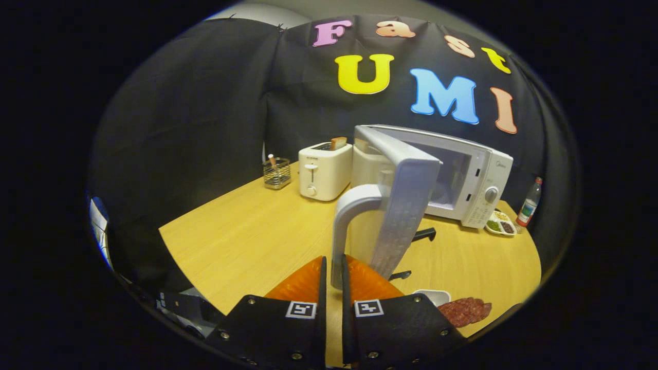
Checking: how far is the point at <407, 243> from my camera right now? I need it in m.
Answer:
0.113 m
What's the distance to the toaster located at <324, 171> from the camera position? I need it in m.
Answer:
0.445 m
Give me the depth of the table located at <247, 242>. I need it in m.
Answer:
0.320 m
